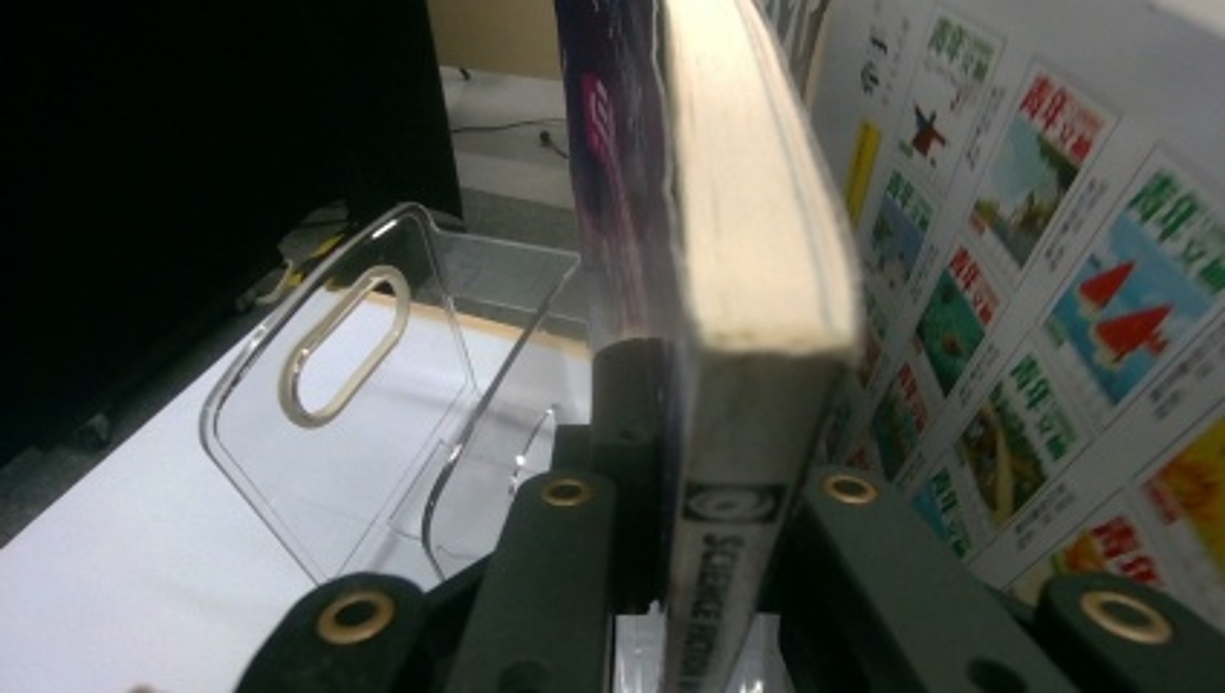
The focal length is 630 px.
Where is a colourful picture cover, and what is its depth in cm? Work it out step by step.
Pixel: (1055, 131)
Endpoints: (989, 232), (1076, 92)
Size in pixels = √((1076 − 989)² + (232 − 92)²) = 165 px
Physical size ≈ 2.9 cm
Distance from the camera = focal length × physical size / size in pixels = 630 × 2.9 / 165 = 11.1 cm
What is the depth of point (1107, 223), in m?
0.095
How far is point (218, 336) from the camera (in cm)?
138.1
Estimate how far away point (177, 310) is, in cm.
120.3
